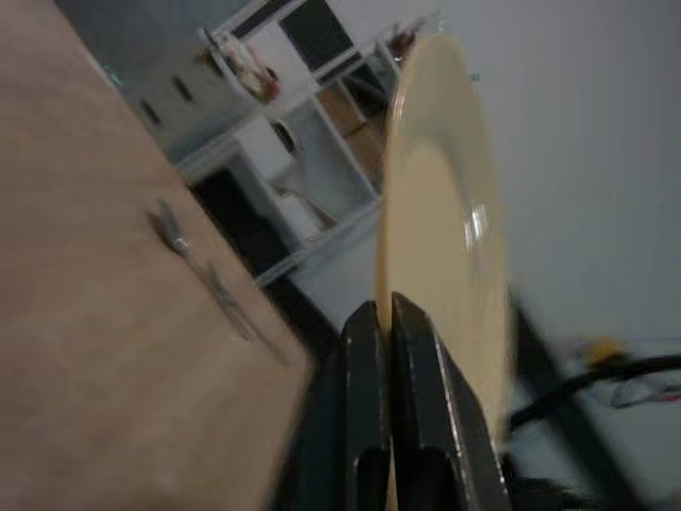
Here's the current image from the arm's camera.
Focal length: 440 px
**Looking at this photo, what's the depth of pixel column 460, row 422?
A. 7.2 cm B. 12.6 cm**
A. 7.2 cm

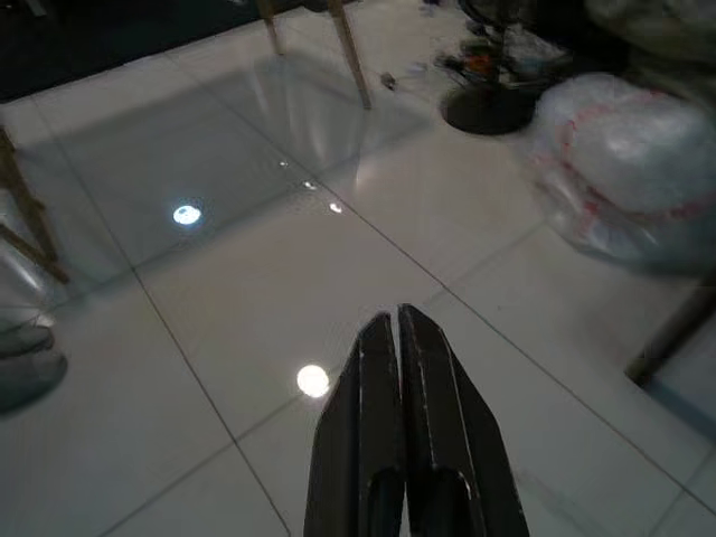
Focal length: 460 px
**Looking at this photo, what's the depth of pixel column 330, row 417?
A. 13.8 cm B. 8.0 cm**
B. 8.0 cm

